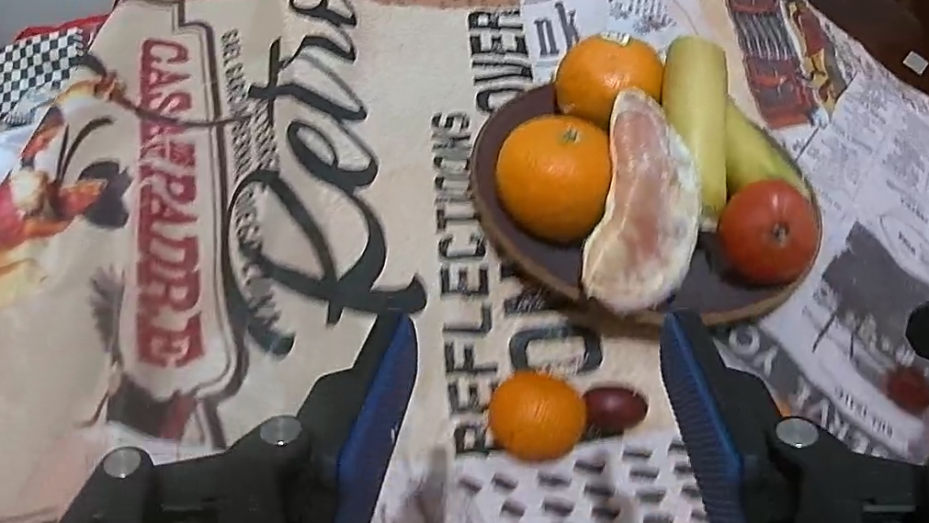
Not the length, the width: how wide is the large orange at (552, 168) in centimetres?
5.4 centimetres
Depth to the large orange at (552, 168), please. Use centimetres.
25.4 centimetres
